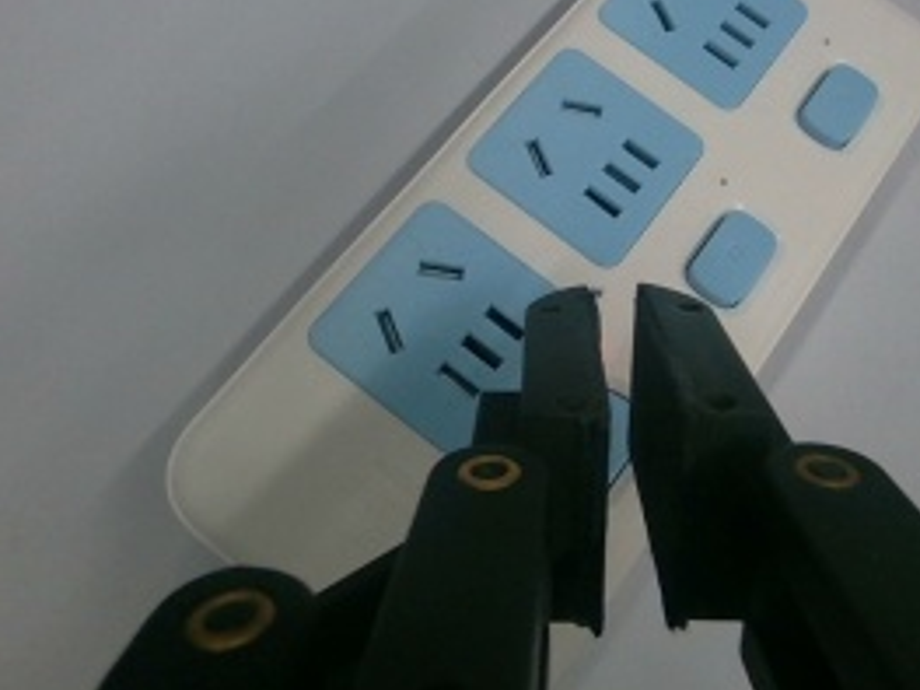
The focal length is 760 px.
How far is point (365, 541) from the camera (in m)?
0.12
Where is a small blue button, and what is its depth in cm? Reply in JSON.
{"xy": [736, 253], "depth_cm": 14.0}
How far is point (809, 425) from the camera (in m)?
0.16
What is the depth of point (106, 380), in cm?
14.9
